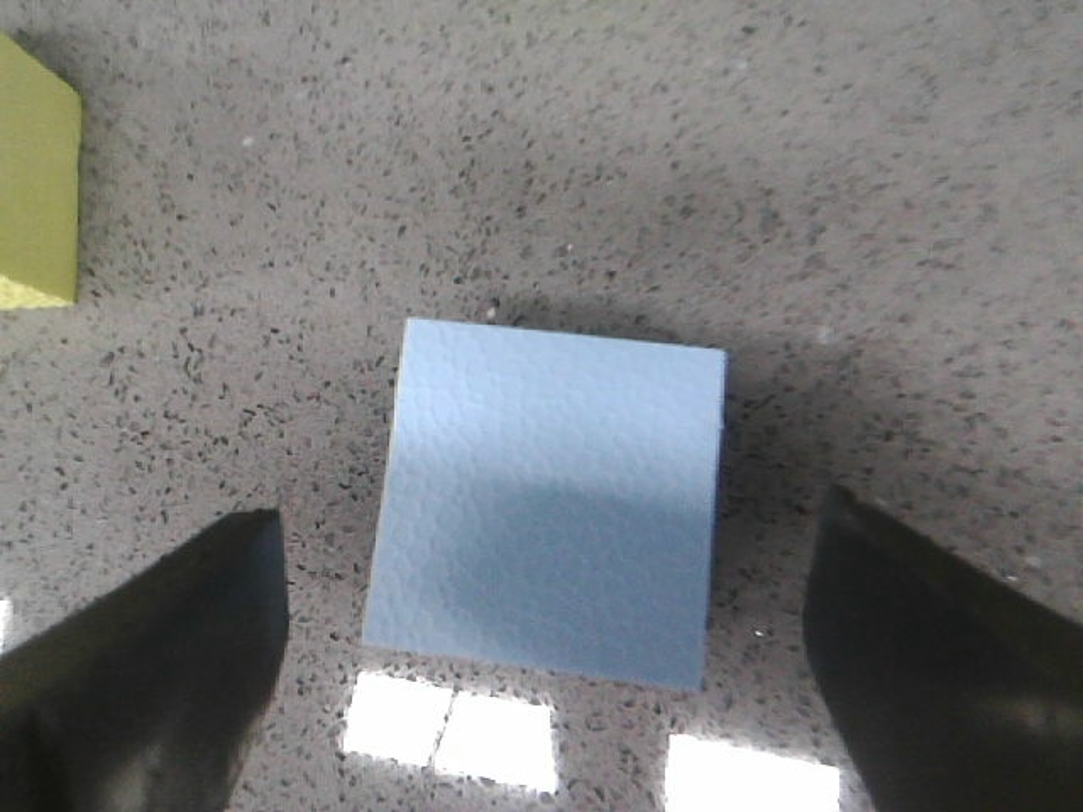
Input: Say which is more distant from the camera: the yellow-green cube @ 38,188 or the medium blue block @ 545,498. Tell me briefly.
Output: I'd go with the yellow-green cube.
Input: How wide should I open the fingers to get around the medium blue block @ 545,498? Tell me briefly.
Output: Around 60 mm across.
